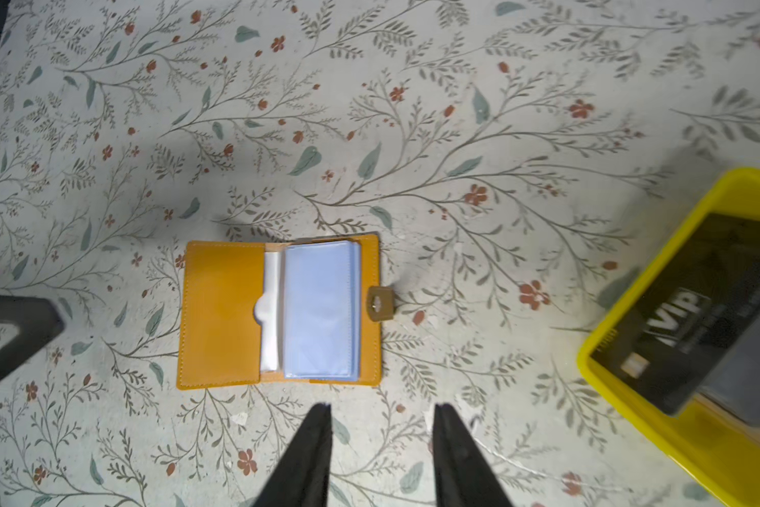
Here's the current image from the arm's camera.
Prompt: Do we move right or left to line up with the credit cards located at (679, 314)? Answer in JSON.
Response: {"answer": "right"}

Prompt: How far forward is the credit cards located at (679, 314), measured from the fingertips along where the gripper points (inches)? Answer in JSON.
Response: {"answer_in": 3.0}

